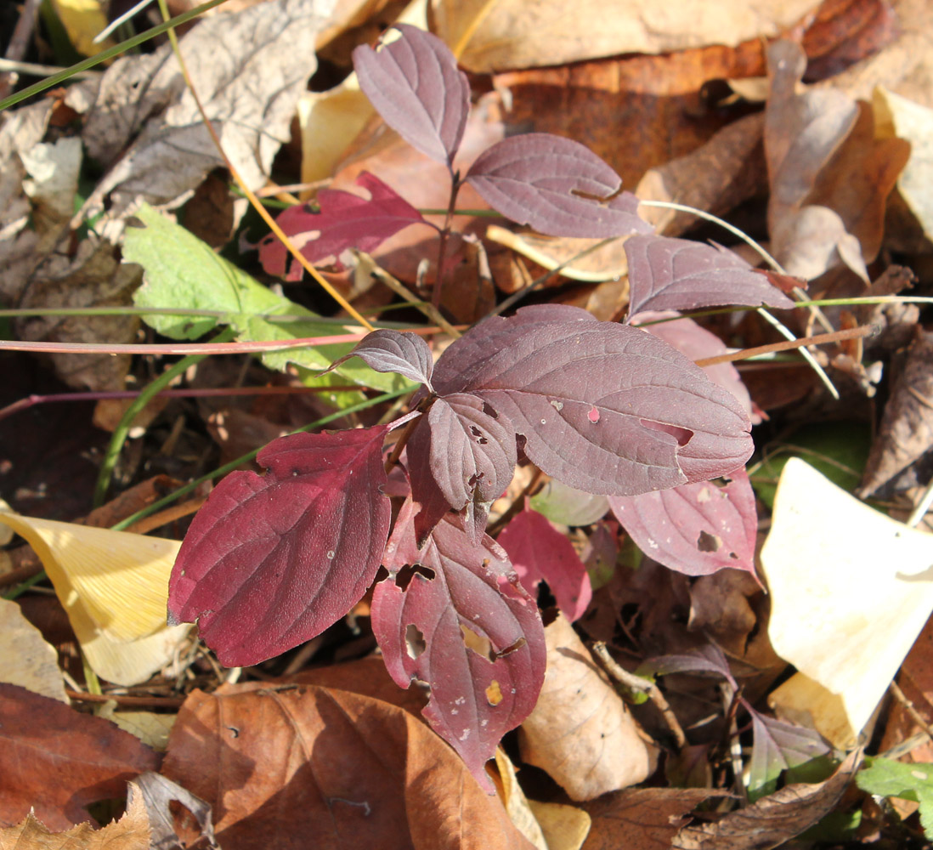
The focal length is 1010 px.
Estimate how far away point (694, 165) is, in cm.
26.4
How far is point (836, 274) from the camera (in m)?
0.256
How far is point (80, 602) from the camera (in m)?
0.201
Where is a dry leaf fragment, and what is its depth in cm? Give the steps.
Location: (582, 724)
Edge pixels: (546, 627), (607, 791)
Apparent size = √((607 - 546)² + (791 - 627)²) = 175 px
True size ≈ 3.5 cm
Distance from the camera = focal length · true size / apparent size = 1010 · 3.5 / 175 = 20.2 cm
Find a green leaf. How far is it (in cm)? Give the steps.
Location: (235, 303)
Edge pixels: (126, 241), (392, 390)
Apparent size = √((392 - 126)² + (390 - 241)²) = 305 px
True size ≈ 6.6 cm
Distance from the camera = focal length · true size / apparent size = 1010 · 6.6 / 305 = 21.9 cm
